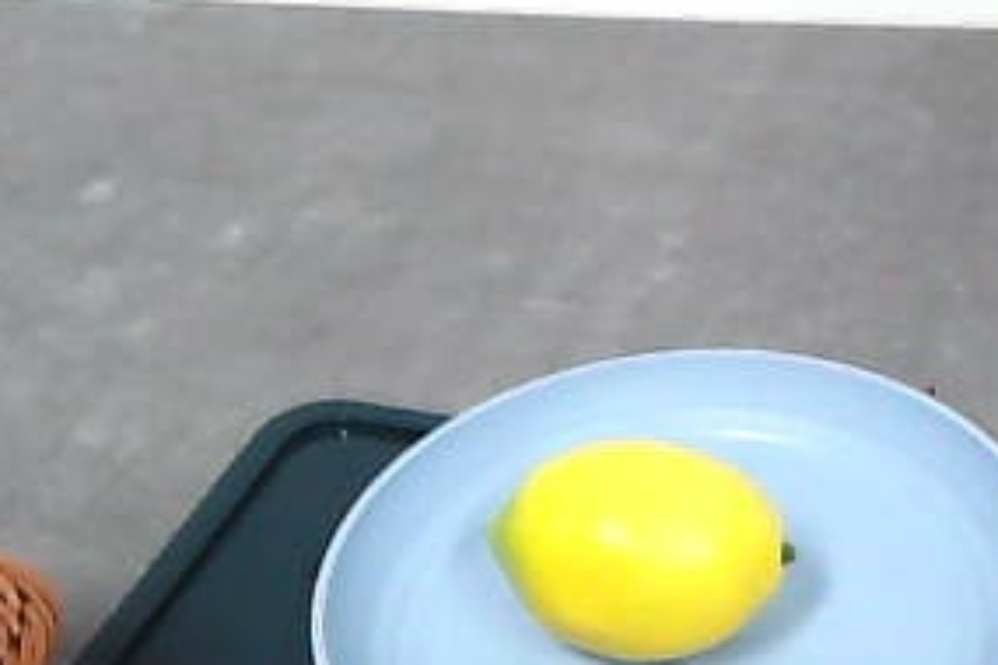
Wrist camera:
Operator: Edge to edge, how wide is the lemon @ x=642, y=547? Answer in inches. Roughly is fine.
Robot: 3 in
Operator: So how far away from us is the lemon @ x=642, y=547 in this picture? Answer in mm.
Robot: 393 mm
